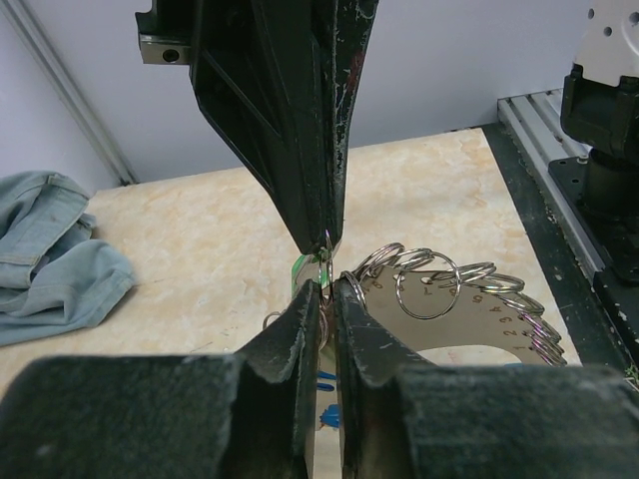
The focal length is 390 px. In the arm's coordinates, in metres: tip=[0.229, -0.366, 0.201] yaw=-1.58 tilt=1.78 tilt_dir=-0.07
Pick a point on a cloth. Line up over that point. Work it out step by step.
Cloth: at (63, 278)
Where the gripper would land: (327, 290)
Gap right in the picture ≈ -0.353 m
Gap up in the picture ≈ 0.218 m
Picture right, in the arm's axes = (cos(yaw), sin(yaw)) = (cos(-1.58), sin(-1.58)) = (-0.009, -1.000)
Picture up, in the arm's axes = (-sin(yaw), cos(yaw)) = (1.000, -0.009)
Move = gap right × picture right + gap up × picture up = -0.353 × (-0.009, -1.000) + 0.218 × (1.000, -0.009) = (0.221, 0.351) m
Goal = tip + move = (0.229, -0.366) + (0.221, 0.351) = (0.450, -0.015) m
Distance to move = √(0.221² + 0.351²) = 0.415 m
Lined up before the move (within 0.02 m)? 0.415 ≥ 0.02, so no
